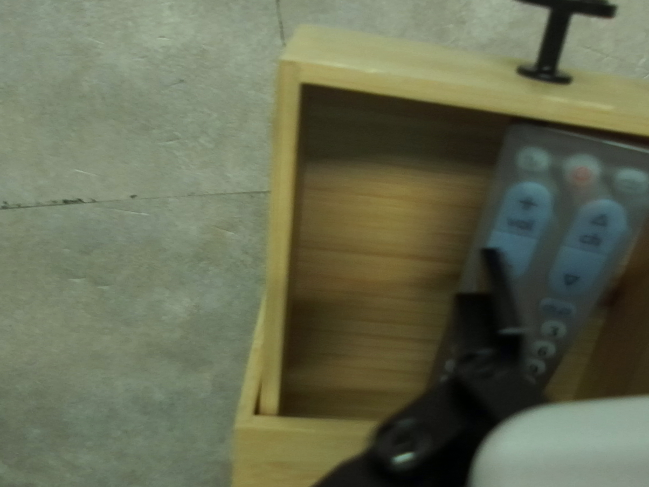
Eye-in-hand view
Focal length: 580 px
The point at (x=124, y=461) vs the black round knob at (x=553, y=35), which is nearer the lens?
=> the black round knob at (x=553, y=35)
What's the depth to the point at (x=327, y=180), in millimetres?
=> 225 millimetres
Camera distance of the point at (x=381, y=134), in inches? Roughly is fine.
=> 8 inches
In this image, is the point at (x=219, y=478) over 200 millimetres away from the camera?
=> yes
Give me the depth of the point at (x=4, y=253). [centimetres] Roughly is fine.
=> 36 centimetres
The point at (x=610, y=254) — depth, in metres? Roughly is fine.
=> 0.16 metres
